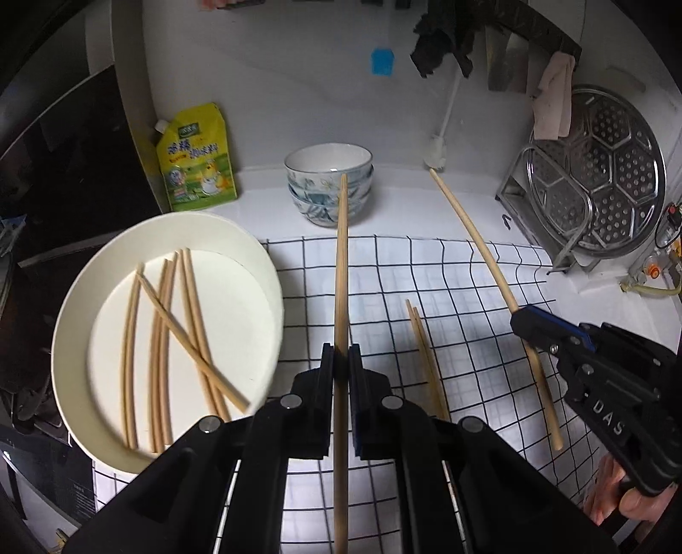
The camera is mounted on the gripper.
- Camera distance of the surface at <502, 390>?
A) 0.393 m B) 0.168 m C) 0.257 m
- C
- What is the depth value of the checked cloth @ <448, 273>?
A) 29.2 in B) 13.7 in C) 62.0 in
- B
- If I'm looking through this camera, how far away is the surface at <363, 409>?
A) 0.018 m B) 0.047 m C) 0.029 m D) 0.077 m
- D
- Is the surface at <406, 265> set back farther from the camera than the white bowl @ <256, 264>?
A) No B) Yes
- B
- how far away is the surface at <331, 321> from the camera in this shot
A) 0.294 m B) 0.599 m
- A
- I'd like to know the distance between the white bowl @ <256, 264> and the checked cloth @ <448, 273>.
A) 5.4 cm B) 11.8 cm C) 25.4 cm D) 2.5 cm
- C
